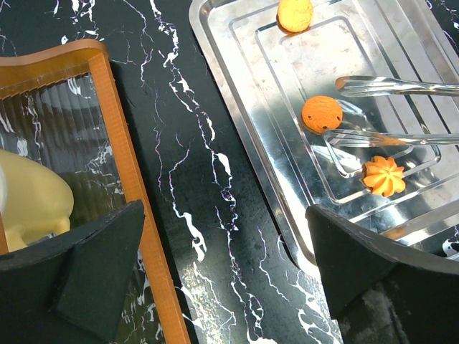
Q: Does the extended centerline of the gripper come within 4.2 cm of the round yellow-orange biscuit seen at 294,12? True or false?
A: false
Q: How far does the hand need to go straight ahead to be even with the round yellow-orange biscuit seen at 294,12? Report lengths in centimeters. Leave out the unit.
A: 26.9
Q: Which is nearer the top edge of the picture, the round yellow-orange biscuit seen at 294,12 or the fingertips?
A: the round yellow-orange biscuit seen at 294,12
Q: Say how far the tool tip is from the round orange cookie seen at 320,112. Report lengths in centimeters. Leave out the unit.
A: 20.2
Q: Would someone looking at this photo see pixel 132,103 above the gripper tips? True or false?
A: true
